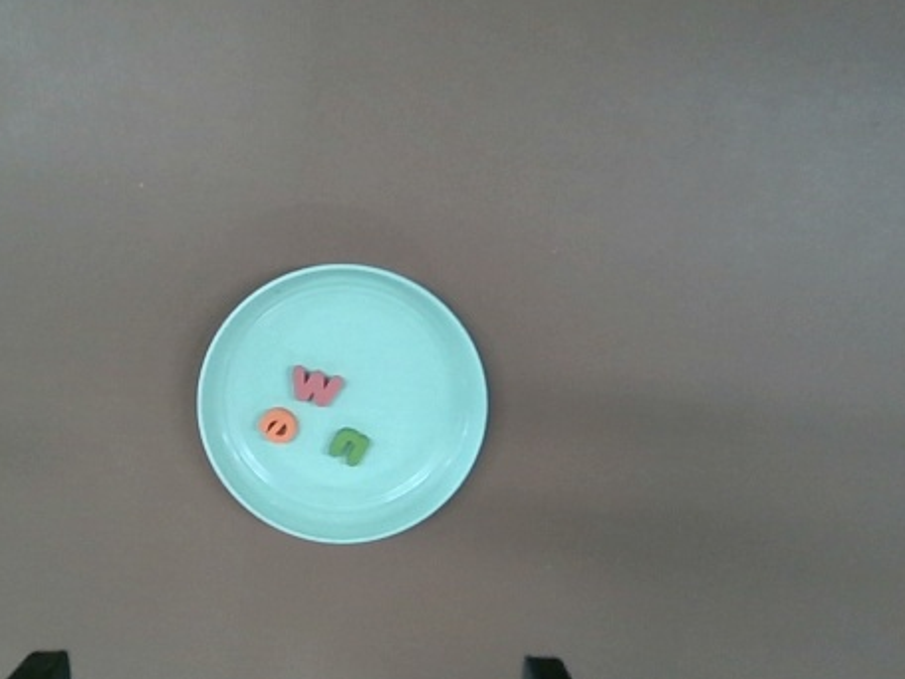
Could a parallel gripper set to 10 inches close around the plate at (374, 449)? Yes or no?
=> yes
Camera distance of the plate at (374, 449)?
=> From the viewpoint of this photo, the plate at (374, 449) is 55.7 centimetres away.
